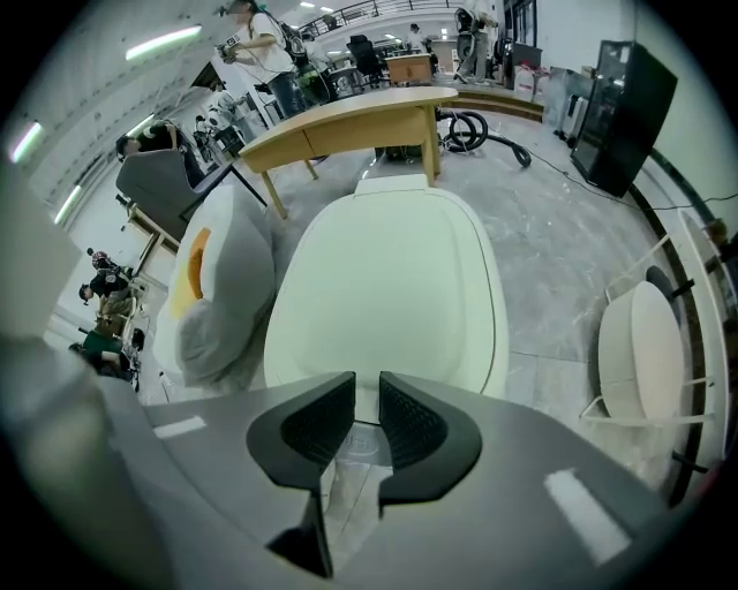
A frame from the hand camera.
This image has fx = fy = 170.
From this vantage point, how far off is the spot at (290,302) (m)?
Around 0.151 meters.
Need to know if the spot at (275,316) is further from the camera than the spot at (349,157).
No.
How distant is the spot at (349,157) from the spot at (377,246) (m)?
Around 1.424 meters.
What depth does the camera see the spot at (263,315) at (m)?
Around 0.630 meters.
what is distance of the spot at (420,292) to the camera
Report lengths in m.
Around 0.136 meters.
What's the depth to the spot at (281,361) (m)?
Around 0.136 meters.
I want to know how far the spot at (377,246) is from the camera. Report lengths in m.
Around 0.156 meters.
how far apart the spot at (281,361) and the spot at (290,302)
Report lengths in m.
Around 0.053 meters.
